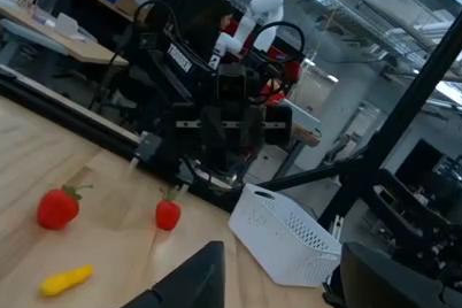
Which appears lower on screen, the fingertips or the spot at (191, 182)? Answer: the fingertips
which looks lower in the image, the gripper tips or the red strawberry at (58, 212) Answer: the gripper tips
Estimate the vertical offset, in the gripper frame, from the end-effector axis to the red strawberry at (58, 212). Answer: down: 9.7 cm
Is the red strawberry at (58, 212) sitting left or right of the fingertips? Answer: left
